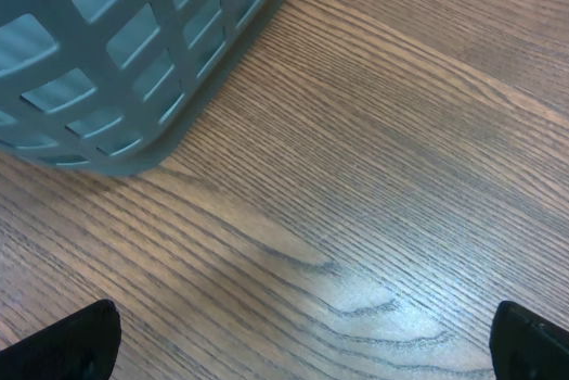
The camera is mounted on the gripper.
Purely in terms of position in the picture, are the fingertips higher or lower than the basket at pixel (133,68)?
lower
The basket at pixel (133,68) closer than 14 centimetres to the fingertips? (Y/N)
Y
